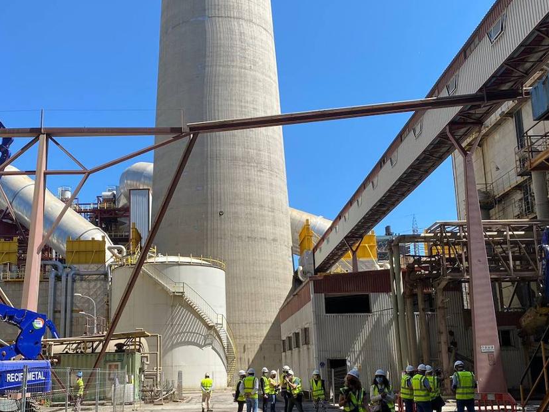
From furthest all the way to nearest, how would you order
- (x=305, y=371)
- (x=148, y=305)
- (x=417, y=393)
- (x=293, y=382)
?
(x=148, y=305) → (x=305, y=371) → (x=293, y=382) → (x=417, y=393)

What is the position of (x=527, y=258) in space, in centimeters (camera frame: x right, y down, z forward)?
(1041, 217, 2936)

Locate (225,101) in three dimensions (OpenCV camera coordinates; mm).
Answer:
(-3528, -7565, 49704)

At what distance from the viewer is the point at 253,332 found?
4840cm

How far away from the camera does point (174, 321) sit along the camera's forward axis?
42975 mm

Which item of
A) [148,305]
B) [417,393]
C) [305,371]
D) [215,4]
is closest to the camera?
[417,393]

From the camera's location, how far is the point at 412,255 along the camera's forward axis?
2950cm

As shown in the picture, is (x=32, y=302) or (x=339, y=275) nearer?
(x=32, y=302)

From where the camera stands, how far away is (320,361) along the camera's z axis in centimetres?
3184

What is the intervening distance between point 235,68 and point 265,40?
171 inches

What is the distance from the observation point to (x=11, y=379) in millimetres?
19256

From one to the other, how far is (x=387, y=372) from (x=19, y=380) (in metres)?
17.3

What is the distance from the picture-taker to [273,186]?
51037mm

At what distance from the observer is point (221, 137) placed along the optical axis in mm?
49477

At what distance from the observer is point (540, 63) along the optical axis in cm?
1924

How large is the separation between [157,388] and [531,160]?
22257mm

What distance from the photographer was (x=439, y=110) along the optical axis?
77.5 feet

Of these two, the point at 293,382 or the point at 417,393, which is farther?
the point at 293,382

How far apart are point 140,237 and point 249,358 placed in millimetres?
14343

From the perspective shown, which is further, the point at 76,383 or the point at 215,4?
the point at 215,4

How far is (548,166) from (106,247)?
4032 centimetres

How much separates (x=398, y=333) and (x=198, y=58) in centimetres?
2850

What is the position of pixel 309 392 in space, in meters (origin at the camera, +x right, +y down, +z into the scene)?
(1.66, 9.06, 33.78)
